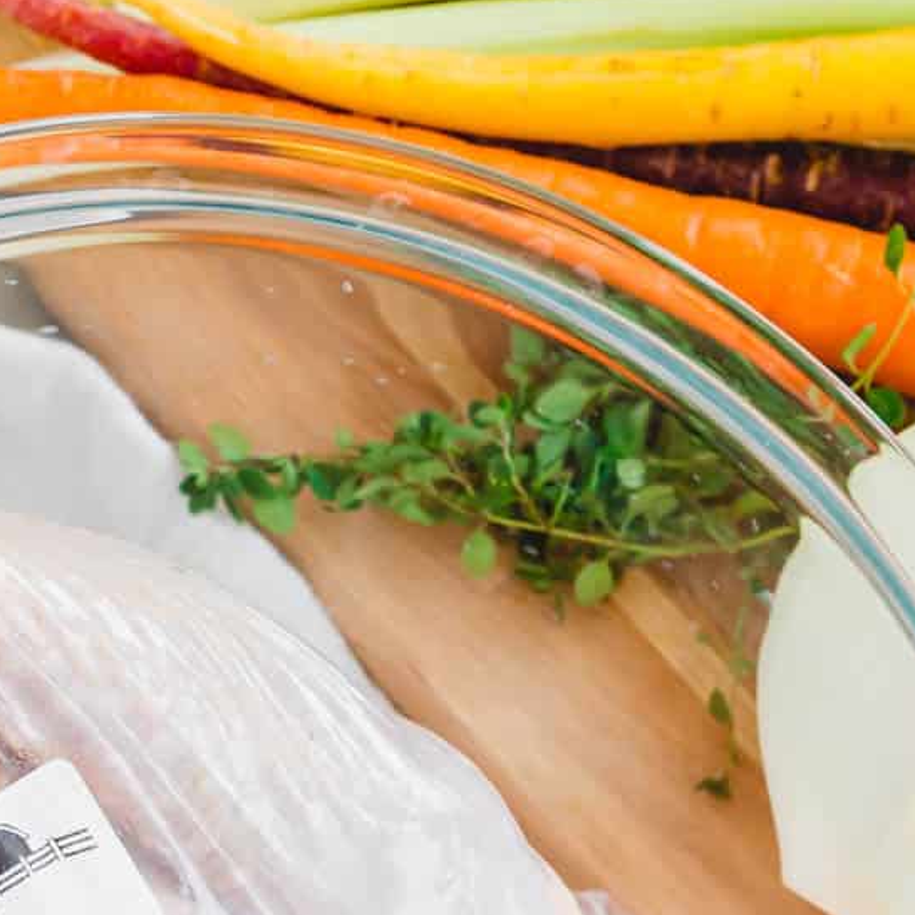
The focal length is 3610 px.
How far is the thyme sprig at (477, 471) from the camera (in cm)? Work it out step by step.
Edges: (218, 444), (747, 563)
True size ≈ 8.3 cm
Apparent size = √((747 − 218)² + (563 − 444)²) = 542 px
Depth = focal length × true size ÷ apparent size = 3610 × 8.3 ÷ 542 = 55.3 cm
